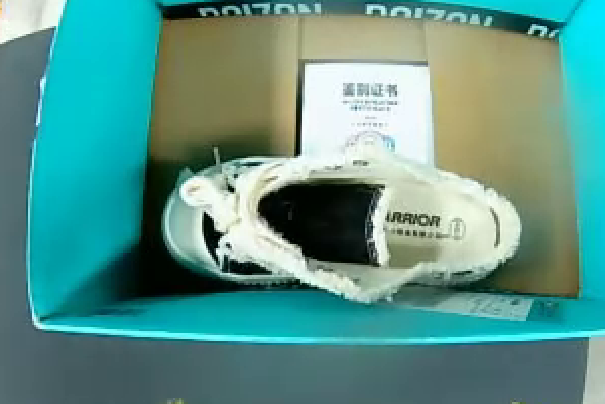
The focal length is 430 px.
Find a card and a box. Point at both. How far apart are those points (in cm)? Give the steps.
Card: pixel (368, 114), depth ≈ 34.7 cm
Box: pixel (109, 110), depth ≈ 27.0 cm
Difference across the image ≈ 19.8 cm
Depth difference = 34.7 - 27.0 = 7.7 cm
Distance = √(difference across the image² + depth difference²) = √(19.8² + 7.7²) = 21.2 cm
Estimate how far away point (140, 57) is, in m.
0.307
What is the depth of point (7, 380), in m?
0.347
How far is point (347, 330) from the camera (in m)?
0.203
